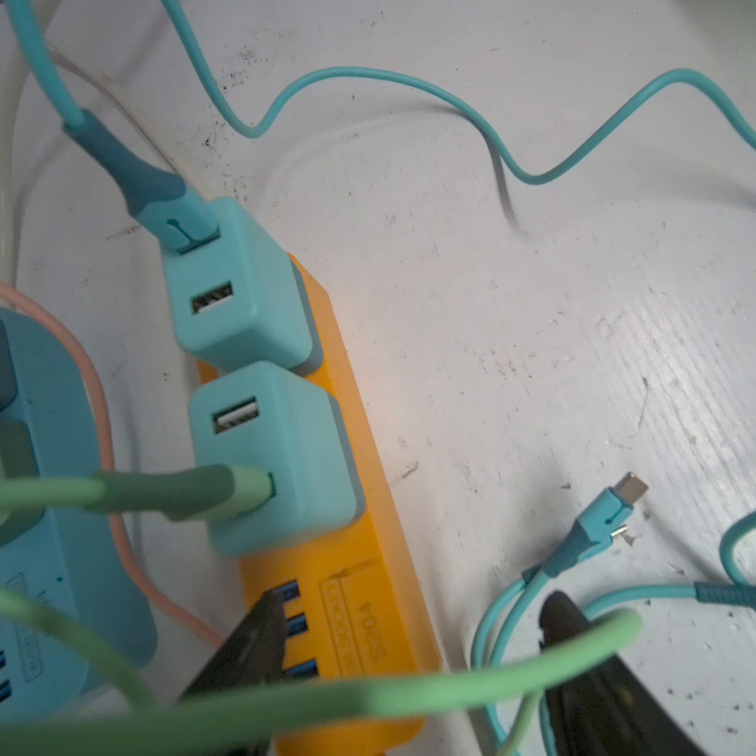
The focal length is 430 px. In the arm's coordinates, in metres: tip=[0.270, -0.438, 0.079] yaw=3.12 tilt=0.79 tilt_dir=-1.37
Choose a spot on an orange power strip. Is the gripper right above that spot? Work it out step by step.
Orange power strip: pixel (370, 589)
Where the gripper would land: (411, 610)
Error right in the image ≈ -0.020 m
Error up in the image ≈ -0.002 m
Image right, in the arm's axes = (cos(yaw), sin(yaw)) = (cos(3.12), sin(3.12)) = (-1.000, 0.022)
Image up, in the arm's axes = (-sin(yaw), cos(yaw)) = (-0.022, -1.000)
Move = error right * image right + error up * image up = -0.020 * (-1.000, 0.022) + (-0.002) * (-0.022, -1.000) = (0.020, 0.002) m
New position = tip + move = (0.270, -0.438) + (0.020, 0.002) = (0.290, -0.436) m
Distance to move = sqrt(0.020^2 + 0.002^2) = 0.02010 m
Lined up (within 0.02 m)? 0.02010 >= 0.02, so no
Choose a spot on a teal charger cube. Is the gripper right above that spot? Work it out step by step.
Teal charger cube: pixel (280, 431)
Where the gripper would land: (411, 610)
Error right in the image ≈ -0.028 m
Error up in the image ≈ 0.036 m
Image right, in the arm's axes = (cos(yaw), sin(yaw)) = (cos(3.12), sin(3.12)) = (-1.000, 0.022)
Image up, in the arm's axes = (-sin(yaw), cos(yaw)) = (-0.022, -1.000)
Move = error right * image right + error up * image up = -0.028 * (-1.000, 0.022) + 0.036 * (-0.022, -1.000) = (0.027, -0.037) m
New position = tip + move = (0.270, -0.438) + (0.027, -0.037) = (0.297, -0.475) m
Distance to move = sqrt(0.027^2 + (-0.037)^2) = 0.046 m
Lined up (within 0.02 m)? 0.046 >= 0.02, so no
